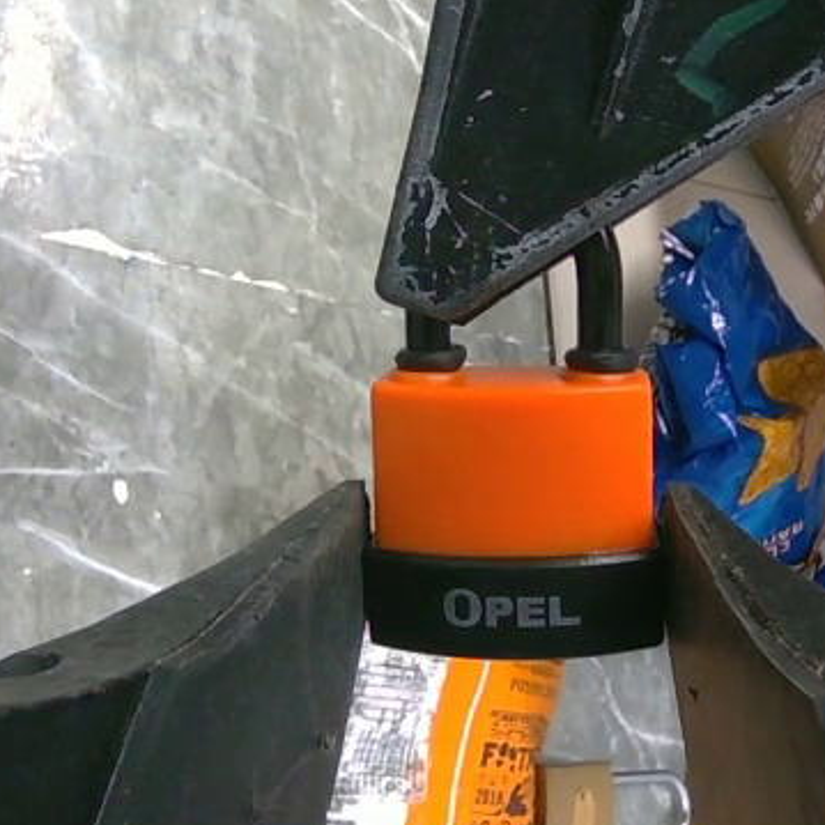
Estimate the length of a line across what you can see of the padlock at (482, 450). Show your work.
Actual size ≈ 4.0 cm
Opposite edges: (374, 458), (652, 440)
Size in the image = √((652 - 374)² + (458 - 440)²) = 279 px
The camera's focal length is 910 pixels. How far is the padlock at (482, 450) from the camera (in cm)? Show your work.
Depth = focal length · actual size / size in the image = 910 · 4.0 / 279 = 13.0 cm
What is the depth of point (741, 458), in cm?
38.9
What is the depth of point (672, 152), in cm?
11.8
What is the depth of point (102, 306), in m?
0.31
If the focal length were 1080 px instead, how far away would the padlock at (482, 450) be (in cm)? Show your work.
Depth = focal length · actual size / size in the image = 1080 · 4.0 / 279 = 15.5 cm
